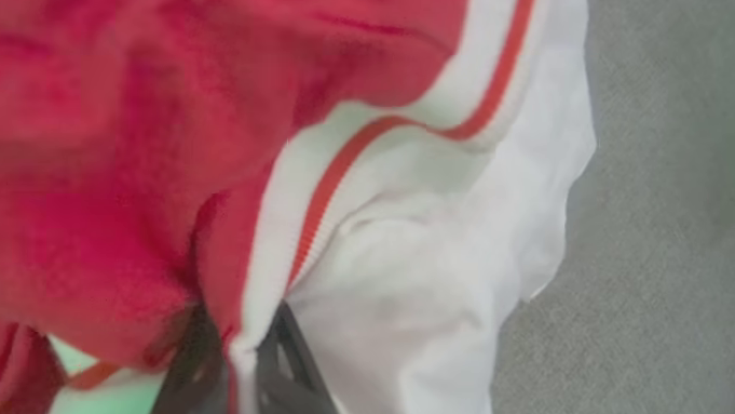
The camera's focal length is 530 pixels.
Operator: How far are point [724, 306] and point [675, 191] from each other?
a) 3.1 centimetres
b) 5.1 centimetres
Robot: b) 5.1 centimetres
Operator: Depth difference? point [599, 48] vs. point [523, 381].
a) 2.1 centimetres
b) 4.6 centimetres
c) 1.0 centimetres
Robot: b) 4.6 centimetres
Operator: I need to know which is nearer the camera, point [521, 403] or point [675, 191].
a) point [675, 191]
b) point [521, 403]
Robot: b) point [521, 403]
Operator: Camera-to-point [652, 404] range?
a) 13.0 centimetres
b) 8.0 centimetres
c) 21.3 centimetres
d) 34.9 centimetres
Robot: c) 21.3 centimetres
